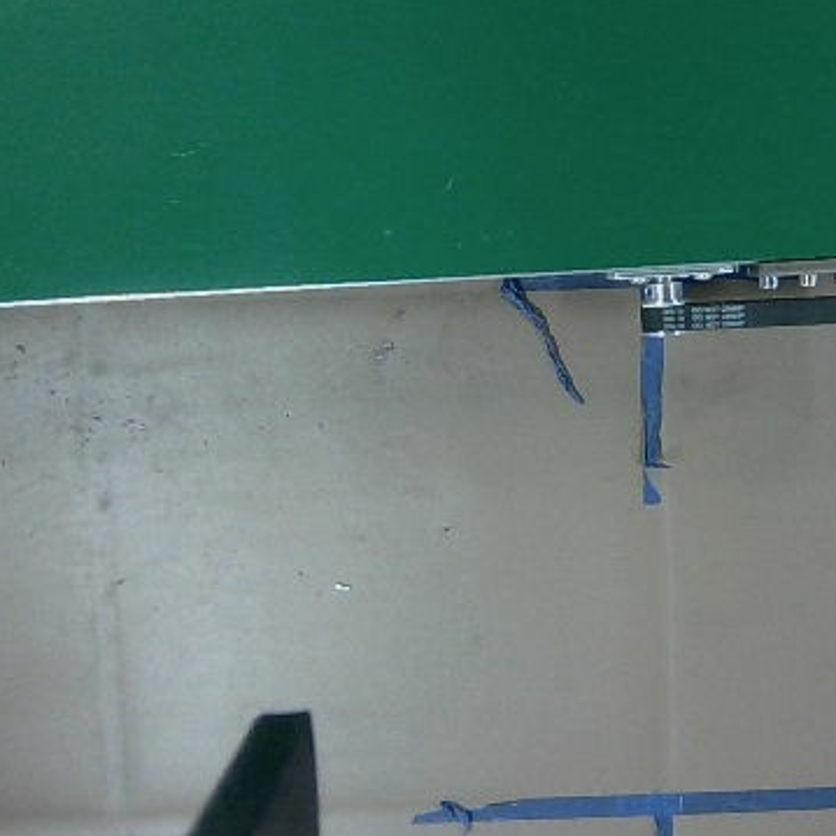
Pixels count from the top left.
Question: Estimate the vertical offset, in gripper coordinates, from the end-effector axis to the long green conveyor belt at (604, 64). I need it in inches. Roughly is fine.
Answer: 5 up

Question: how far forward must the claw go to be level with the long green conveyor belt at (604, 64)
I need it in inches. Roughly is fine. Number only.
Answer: 10

